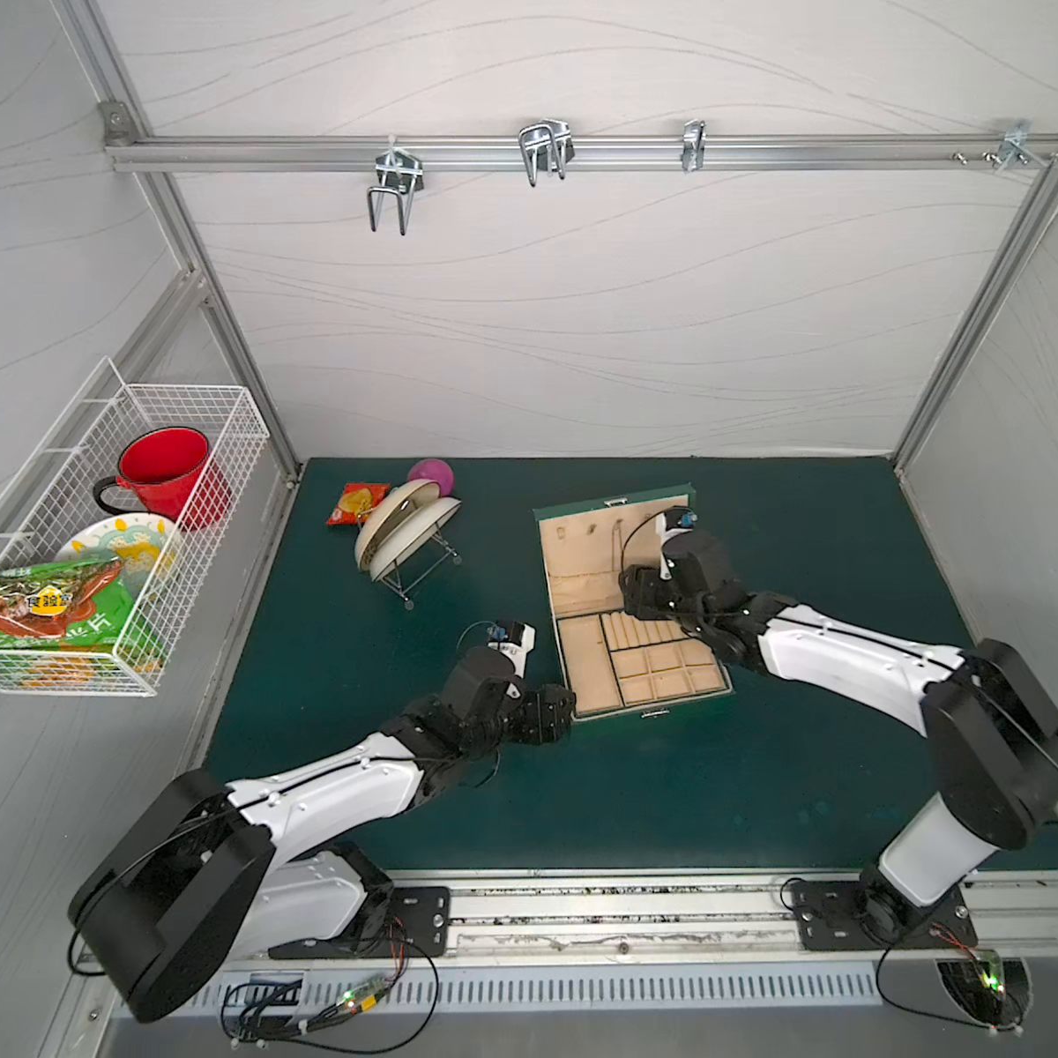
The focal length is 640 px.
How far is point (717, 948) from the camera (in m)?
0.742
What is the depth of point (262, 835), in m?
0.445
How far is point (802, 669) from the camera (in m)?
0.613
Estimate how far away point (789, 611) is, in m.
0.650
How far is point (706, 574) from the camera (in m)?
0.689
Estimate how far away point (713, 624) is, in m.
0.699
